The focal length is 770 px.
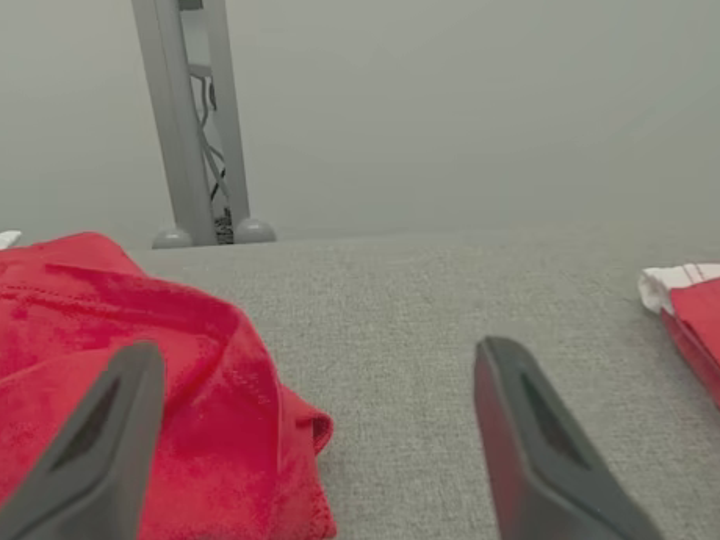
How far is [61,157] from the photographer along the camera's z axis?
2.146ft

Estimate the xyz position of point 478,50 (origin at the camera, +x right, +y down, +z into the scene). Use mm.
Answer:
(96, -178, 631)

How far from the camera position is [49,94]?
625mm

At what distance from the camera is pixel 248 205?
2.315 ft

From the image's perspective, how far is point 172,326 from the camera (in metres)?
0.258

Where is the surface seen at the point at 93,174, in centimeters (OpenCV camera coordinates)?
(-23.5, -8.4, 66.5)

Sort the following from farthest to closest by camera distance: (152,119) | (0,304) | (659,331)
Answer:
(152,119) > (659,331) > (0,304)

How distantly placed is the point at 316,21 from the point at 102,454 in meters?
0.579

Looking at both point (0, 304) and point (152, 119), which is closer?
point (0, 304)

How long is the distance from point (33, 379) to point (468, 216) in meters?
0.536

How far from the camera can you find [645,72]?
64.1cm

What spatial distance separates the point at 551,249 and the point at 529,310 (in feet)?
0.221

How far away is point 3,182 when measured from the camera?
2.163 ft

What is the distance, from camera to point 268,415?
0.705ft

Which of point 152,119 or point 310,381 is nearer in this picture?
point 310,381

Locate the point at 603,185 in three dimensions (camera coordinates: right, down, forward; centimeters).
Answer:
(21.3, -7.4, 69.4)

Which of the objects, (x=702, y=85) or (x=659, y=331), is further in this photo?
(x=702, y=85)

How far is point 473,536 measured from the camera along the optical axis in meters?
0.228

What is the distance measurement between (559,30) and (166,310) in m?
0.475

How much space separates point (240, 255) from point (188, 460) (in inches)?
7.28

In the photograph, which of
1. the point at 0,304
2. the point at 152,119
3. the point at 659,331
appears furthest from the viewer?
the point at 152,119

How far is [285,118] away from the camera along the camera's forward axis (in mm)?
661

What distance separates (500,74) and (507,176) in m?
0.094
